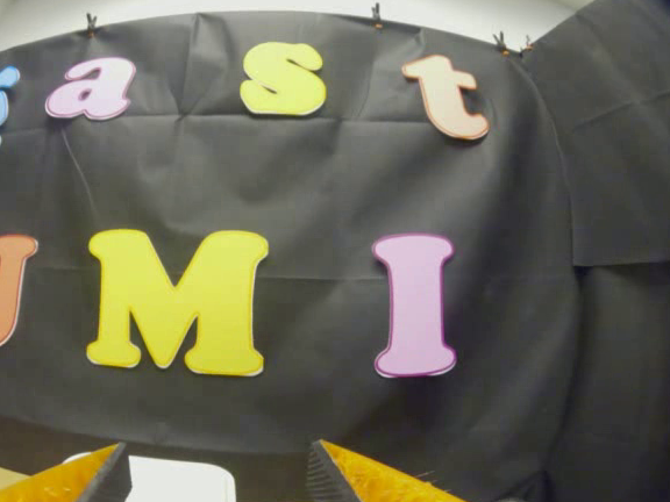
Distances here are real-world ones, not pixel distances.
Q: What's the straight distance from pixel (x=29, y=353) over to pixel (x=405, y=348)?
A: 74.8cm
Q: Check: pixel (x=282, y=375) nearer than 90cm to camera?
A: yes
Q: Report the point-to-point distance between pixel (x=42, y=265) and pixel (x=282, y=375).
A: 55.1cm
